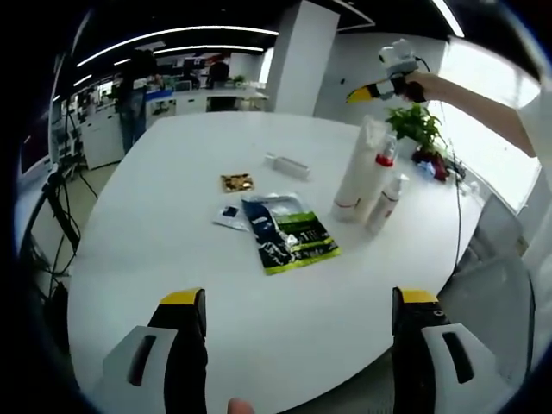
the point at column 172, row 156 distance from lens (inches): 15.6
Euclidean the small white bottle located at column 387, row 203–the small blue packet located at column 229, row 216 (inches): 10.0
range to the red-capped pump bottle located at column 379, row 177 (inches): 11.0
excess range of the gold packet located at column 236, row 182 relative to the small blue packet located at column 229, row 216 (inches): 3.0
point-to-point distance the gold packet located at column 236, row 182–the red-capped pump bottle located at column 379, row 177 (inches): 10.6
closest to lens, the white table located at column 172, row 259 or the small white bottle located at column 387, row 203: white table
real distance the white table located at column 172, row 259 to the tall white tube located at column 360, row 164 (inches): 11.8
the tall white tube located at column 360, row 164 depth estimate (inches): 10.1
